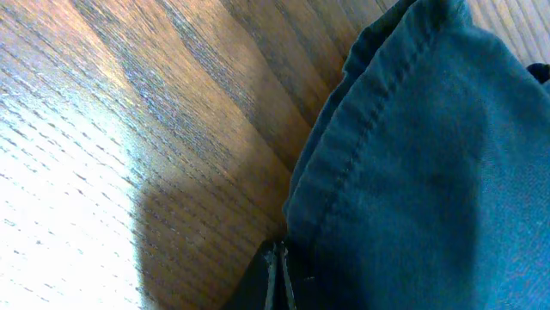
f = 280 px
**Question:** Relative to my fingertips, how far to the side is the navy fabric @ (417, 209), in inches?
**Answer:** 1.9 inches right to line up with the navy fabric @ (417, 209).

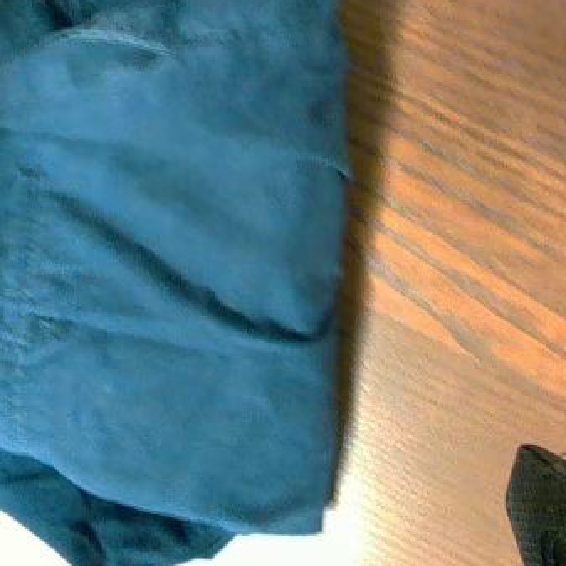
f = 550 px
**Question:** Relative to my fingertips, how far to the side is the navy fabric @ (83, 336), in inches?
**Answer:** 2.6 inches left to line up with the navy fabric @ (83, 336).

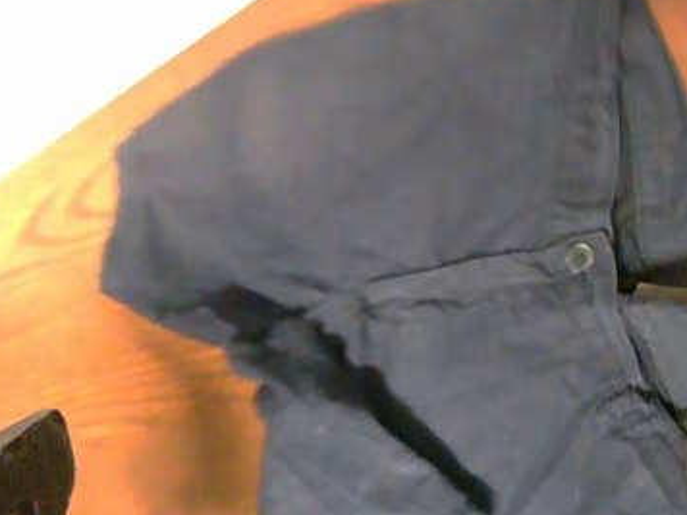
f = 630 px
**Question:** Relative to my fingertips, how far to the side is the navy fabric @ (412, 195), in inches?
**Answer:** 1.0 inches right to line up with the navy fabric @ (412, 195).

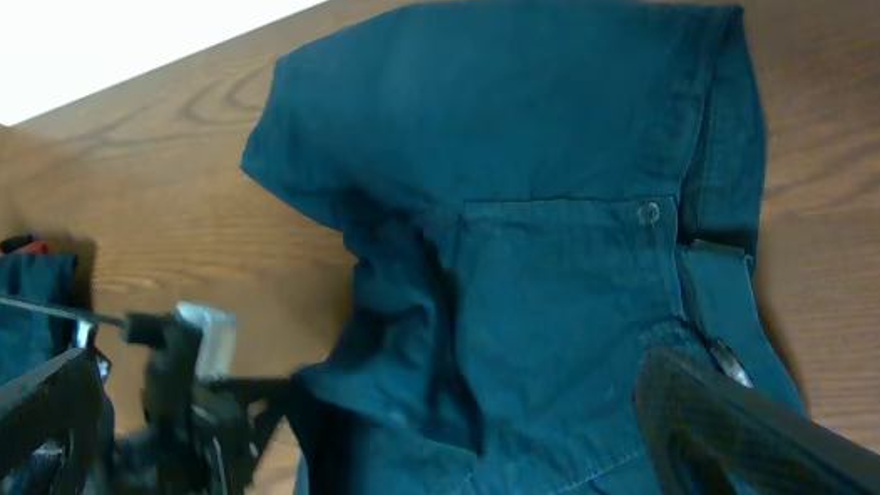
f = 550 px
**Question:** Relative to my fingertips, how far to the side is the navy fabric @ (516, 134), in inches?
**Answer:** 5.5 inches right to line up with the navy fabric @ (516, 134).

